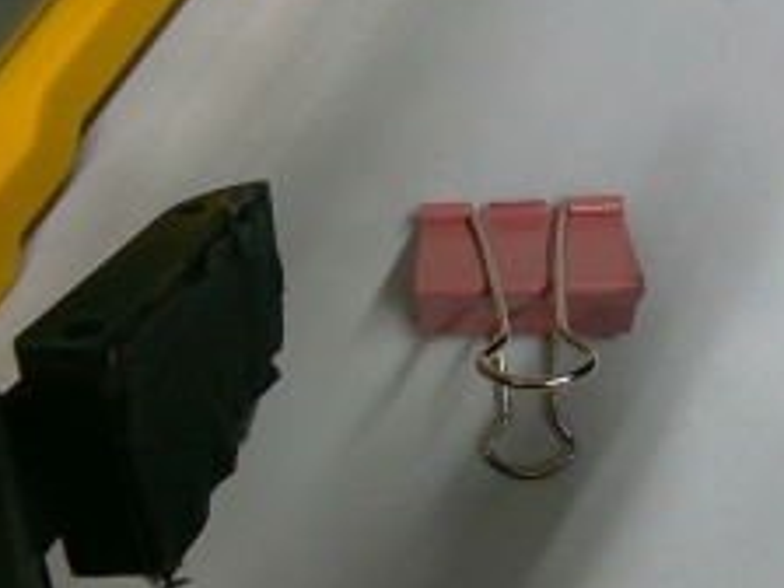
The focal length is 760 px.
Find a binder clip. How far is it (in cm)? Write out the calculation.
Location: (526, 264)
Endpoints: (530, 201), (530, 477)
Size in the image = 477 - 201 = 276 px
Real size ≈ 5.4 cm
Distance = focal length · real size / size in the image = 760 · 5.4 / 276 = 14.9 cm
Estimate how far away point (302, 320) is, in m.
0.156
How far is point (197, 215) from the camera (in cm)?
8.8
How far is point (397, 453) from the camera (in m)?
0.150
